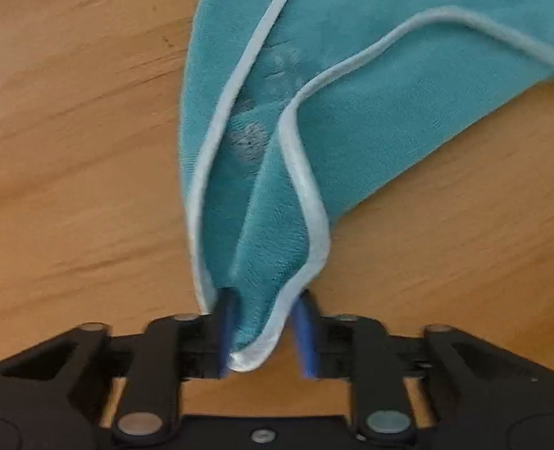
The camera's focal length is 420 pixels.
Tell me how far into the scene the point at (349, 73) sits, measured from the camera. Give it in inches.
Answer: 7.9 in.
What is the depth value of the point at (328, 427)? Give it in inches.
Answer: 2.4 in.
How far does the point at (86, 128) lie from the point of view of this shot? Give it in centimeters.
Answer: 22.1 cm.
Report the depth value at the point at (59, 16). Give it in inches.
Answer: 9.7 in.
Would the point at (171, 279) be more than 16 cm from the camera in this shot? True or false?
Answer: True.
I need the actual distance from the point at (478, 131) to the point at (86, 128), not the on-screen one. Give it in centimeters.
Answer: 22.5 cm.
